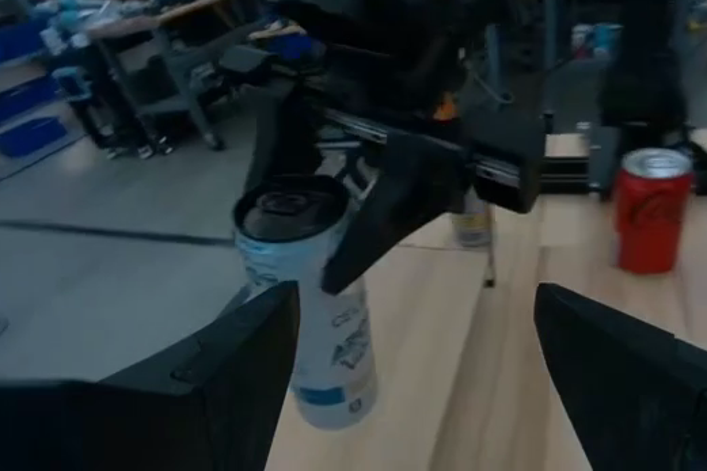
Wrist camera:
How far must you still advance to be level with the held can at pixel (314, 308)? Looks like 83 mm.
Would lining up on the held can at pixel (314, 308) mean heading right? no
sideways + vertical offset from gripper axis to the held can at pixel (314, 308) Move the gripper 45 mm left and 48 mm down.
